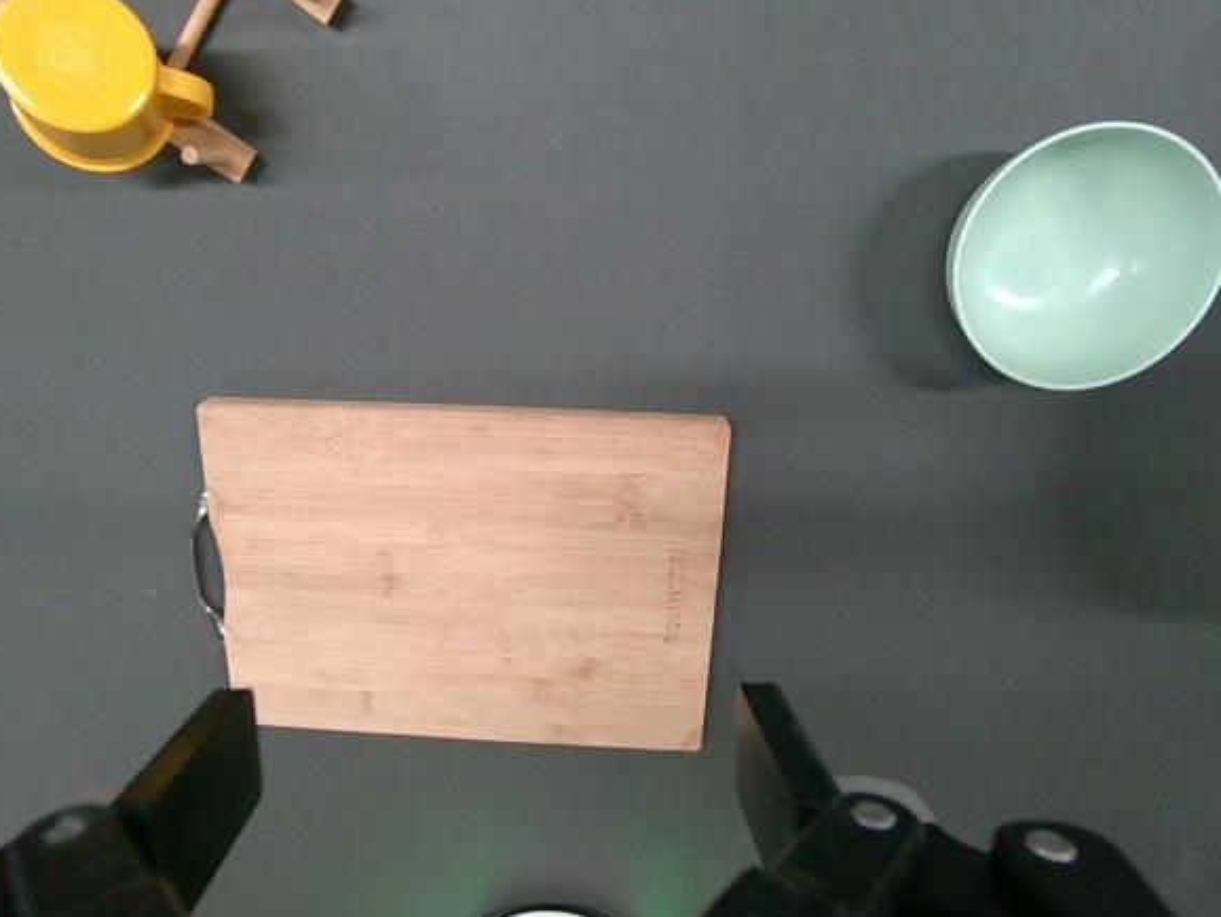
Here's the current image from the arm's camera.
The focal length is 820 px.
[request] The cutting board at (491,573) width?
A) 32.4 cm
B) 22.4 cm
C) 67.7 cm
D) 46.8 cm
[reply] A
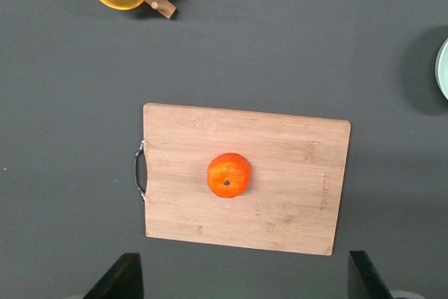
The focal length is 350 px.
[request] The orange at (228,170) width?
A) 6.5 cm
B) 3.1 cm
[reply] A
